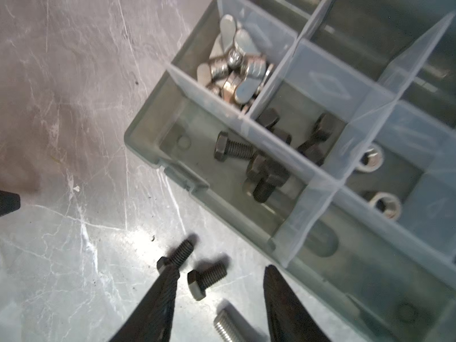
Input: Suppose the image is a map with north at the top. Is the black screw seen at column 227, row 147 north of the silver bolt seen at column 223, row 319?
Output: yes
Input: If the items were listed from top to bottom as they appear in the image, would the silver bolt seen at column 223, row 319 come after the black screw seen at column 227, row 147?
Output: yes
